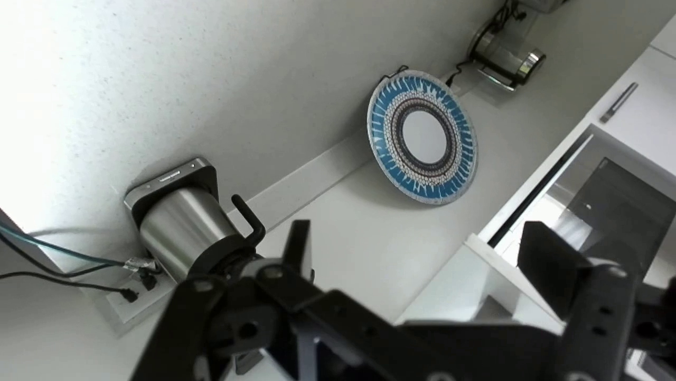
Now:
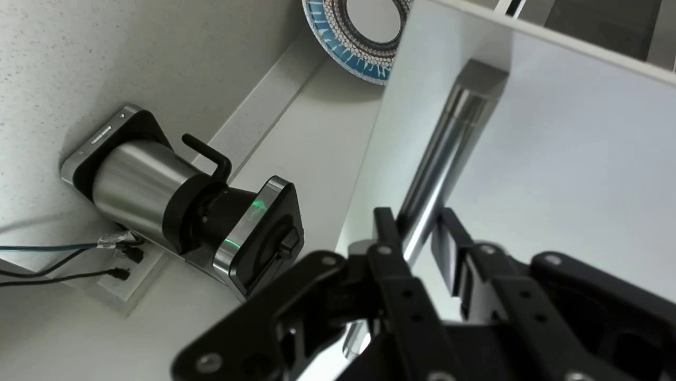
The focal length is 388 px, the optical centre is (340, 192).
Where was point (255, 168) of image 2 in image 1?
[280, 237]
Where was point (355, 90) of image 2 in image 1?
[389, 196]
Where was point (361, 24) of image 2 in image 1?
[411, 142]
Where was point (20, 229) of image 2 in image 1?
[71, 234]
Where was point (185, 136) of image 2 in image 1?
[234, 196]
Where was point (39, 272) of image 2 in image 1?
[66, 274]
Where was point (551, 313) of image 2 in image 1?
on the gripper
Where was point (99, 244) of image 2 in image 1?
[126, 265]
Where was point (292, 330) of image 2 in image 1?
on the gripper
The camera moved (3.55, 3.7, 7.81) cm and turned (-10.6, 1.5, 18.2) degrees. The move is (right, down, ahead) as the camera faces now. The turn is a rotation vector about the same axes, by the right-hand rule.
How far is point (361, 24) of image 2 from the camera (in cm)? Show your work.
Same point in image 1: (411, 142)
Lens distortion: small
Corrected for the turn = (411, 142) rotated by (10.6, -1.5, -18.2) degrees = (372, 49)
Shift in y = 49 - 24 = 25 px
Pixels from centre = 49 - 192 = -143 px
Depth = (focal length * move down - pixels from centre * move ahead) / shift = (388 * 3.7 - (-143) * 7.81) / 25 = (1435.6 - (-1116.83)) / 25 = 2552.43 / 25 = 102.1 cm
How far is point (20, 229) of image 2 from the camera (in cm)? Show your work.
Same point in image 1: (71, 234)
Lens distortion: small
Corrected for the turn = (71, 234) rotated by (10.6, -1.5, -18.2) degrees = (78, 247)
Shift in x = 78 - 20 = 58 px
Pixels from centre = 78 - 340 = -262 px
Depth = (focal length * move right - pixels from centre * move ahead) / shift = (388 * 3.55 - (-262) * 7.81) / 58 = (1377.4 - (-2046.22)) / 58 = 3423.62 / 58 = 59.0 cm
